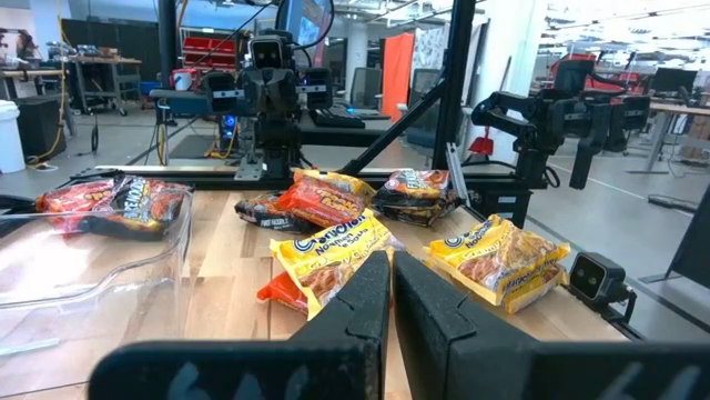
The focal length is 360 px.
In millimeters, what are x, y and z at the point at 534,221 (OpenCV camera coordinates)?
(1459, 152, 2969)

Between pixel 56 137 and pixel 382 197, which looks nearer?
pixel 382 197

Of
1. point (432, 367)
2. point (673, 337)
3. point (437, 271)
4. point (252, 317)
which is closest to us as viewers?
point (432, 367)

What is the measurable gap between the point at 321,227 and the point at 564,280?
34.3 centimetres

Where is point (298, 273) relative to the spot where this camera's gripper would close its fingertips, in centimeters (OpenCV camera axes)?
(-6.8, 5.0, 24.5)

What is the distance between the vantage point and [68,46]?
429.9cm

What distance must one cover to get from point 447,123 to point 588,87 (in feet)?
0.956

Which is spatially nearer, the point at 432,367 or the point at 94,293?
the point at 432,367

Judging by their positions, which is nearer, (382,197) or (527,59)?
(382,197)

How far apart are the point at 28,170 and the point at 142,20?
2451 mm

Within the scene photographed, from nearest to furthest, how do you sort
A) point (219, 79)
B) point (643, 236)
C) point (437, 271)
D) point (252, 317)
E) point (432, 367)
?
point (432, 367) < point (252, 317) < point (437, 271) < point (219, 79) < point (643, 236)

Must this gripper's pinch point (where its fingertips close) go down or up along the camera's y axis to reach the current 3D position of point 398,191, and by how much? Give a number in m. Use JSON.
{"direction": "up", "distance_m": 0.038}

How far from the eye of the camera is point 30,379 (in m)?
0.280

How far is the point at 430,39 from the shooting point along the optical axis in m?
4.866

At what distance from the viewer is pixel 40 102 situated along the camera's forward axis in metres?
3.506

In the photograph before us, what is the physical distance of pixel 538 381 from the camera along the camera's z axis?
0.036 metres

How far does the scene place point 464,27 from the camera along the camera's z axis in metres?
0.704

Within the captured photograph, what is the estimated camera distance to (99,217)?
1.594 feet

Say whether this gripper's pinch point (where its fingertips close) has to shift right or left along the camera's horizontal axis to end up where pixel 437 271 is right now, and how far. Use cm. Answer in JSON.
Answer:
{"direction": "right", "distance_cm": 8.6}

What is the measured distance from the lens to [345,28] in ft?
15.546

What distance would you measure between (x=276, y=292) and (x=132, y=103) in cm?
560.3

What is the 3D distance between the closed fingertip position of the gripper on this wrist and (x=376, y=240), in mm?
278

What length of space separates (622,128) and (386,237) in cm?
56.6

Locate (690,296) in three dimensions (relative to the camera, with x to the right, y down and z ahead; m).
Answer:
(1.912, 0.533, 2.048)

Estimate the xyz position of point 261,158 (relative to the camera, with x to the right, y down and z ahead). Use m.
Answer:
(-0.227, -0.105, 0.843)

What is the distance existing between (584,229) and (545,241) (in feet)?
9.672

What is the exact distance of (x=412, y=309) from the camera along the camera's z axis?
0.079 metres
